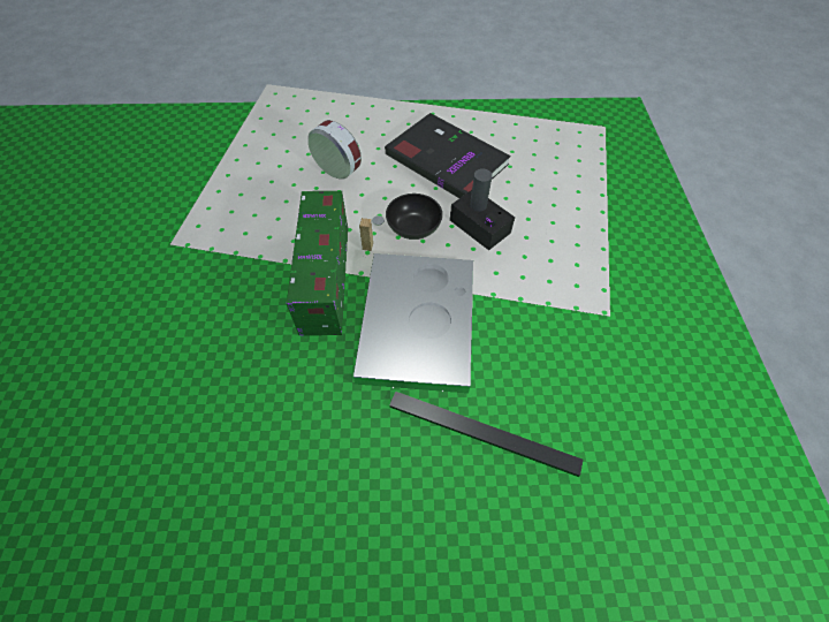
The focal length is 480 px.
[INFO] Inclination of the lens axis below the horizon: 58 deg
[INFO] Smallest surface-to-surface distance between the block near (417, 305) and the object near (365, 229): 2.1 centimetres
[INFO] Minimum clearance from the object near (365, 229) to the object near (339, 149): 11.5 centimetres
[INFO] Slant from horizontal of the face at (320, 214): 0 deg
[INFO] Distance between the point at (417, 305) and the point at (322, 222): 16.2 centimetres
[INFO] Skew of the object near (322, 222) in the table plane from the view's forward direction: 2 deg
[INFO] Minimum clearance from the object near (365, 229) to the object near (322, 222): 2.2 centimetres
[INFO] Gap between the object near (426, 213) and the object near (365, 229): 2.5 centimetres
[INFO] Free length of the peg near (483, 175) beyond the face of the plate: 5.6 centimetres
